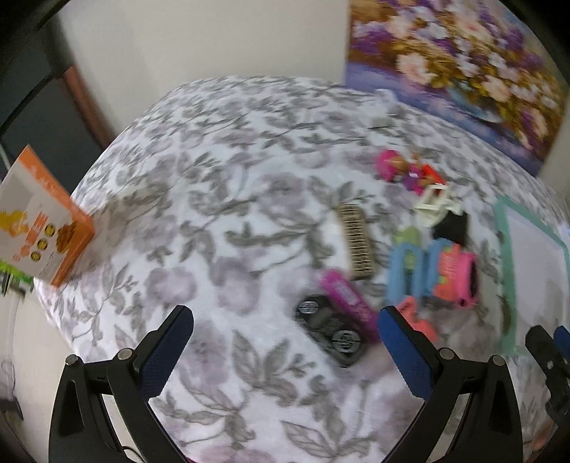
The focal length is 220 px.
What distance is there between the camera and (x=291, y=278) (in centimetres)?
20.7

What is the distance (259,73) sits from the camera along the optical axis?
446 millimetres

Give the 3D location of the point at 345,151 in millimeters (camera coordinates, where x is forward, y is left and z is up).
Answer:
(265, -82, 123)

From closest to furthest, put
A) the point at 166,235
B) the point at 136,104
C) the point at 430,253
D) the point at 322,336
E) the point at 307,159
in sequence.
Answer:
the point at 322,336 → the point at 430,253 → the point at 166,235 → the point at 307,159 → the point at 136,104

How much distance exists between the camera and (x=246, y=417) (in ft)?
0.488

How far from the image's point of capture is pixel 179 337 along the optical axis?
0.088m

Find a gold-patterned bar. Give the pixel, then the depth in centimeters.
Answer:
[356,244], 20.3 centimeters

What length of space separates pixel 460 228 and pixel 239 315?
253 millimetres

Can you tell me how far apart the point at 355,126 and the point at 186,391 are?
0.424 m

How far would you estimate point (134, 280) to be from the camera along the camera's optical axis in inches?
8.47

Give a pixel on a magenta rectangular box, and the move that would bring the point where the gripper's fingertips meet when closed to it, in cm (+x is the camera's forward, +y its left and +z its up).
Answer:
(344,296), offset (5.5, -5.4, -1.1)

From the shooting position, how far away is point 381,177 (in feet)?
0.846

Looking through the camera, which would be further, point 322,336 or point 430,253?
point 430,253

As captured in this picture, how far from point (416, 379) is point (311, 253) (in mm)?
163

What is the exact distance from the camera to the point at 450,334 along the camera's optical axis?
16.5 centimetres

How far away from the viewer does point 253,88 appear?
1.315ft

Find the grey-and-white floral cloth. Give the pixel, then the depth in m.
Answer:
(214, 221), 0.242 m

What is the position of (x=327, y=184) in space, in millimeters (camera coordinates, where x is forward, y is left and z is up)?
(255, -53, 73)

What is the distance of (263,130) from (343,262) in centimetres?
24.5

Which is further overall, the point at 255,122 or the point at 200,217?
the point at 255,122
